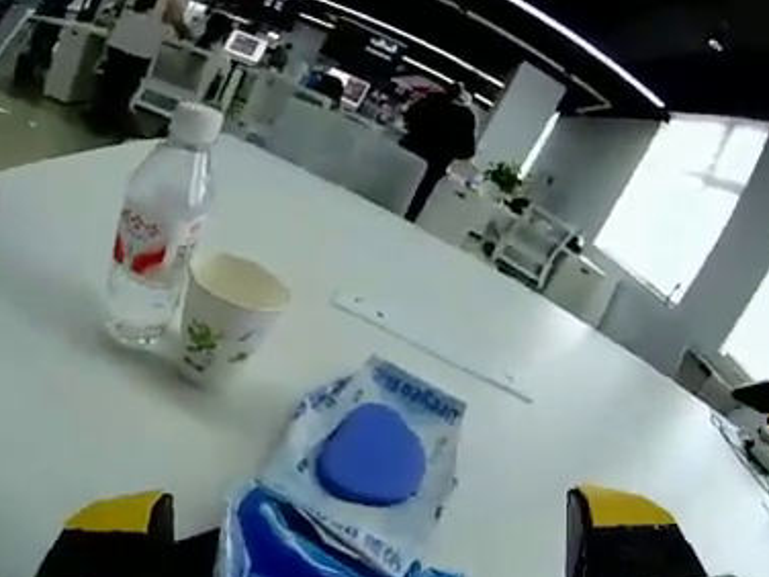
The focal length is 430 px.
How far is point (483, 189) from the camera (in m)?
3.331
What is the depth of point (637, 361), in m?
1.092
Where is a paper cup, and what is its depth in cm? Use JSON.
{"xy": [219, 330], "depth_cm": 26.2}
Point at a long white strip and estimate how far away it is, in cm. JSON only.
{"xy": [514, 3], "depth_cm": 323.4}
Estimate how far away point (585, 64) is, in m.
4.142
